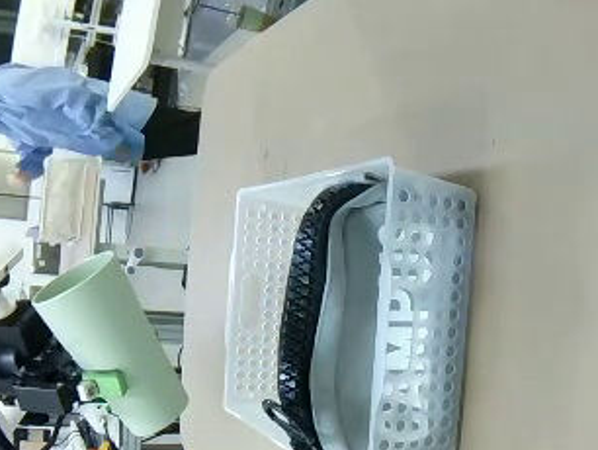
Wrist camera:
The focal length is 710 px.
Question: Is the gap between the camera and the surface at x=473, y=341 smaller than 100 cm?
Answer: yes

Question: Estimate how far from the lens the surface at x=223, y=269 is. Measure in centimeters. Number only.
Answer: 92.7

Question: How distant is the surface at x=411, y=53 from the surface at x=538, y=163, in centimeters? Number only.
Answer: 18.9

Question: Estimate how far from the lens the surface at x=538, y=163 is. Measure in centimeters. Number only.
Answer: 40.9

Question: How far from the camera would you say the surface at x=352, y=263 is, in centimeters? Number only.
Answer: 46.0

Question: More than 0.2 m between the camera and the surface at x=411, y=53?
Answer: yes

